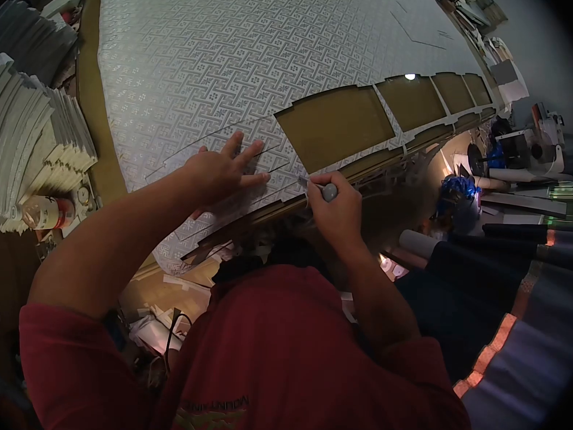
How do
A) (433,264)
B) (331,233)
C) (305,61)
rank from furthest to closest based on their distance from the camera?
(433,264)
(305,61)
(331,233)

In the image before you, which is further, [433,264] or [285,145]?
[433,264]

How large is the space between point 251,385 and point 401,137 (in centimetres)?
56.1

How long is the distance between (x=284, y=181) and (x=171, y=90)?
30.9 centimetres

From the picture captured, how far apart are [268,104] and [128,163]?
30.9 centimetres

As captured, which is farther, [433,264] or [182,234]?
[433,264]

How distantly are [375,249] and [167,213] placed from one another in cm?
150.0

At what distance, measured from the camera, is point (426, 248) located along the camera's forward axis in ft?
4.632

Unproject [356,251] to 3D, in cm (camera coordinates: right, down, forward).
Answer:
(10.5, 5.5, 32.1)

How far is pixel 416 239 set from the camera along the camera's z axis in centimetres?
152.5

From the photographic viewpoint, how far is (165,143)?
0.371 m

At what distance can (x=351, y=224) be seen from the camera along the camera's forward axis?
322 millimetres

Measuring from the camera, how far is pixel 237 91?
1.292 feet

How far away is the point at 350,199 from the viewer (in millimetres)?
319

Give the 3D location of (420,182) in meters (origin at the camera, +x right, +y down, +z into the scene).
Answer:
(1.025, -0.242, 1.469)

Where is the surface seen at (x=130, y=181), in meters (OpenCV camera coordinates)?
(-0.304, -0.064, 0.355)

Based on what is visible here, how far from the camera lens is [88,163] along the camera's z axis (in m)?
0.314

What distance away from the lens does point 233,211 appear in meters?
0.400

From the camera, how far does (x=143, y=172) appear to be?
0.363 meters

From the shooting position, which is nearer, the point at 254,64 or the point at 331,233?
the point at 331,233

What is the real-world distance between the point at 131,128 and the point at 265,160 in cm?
29.4

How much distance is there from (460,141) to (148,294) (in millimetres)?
3140

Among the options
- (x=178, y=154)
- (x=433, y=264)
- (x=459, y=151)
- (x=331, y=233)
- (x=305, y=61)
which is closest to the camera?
(x=331, y=233)
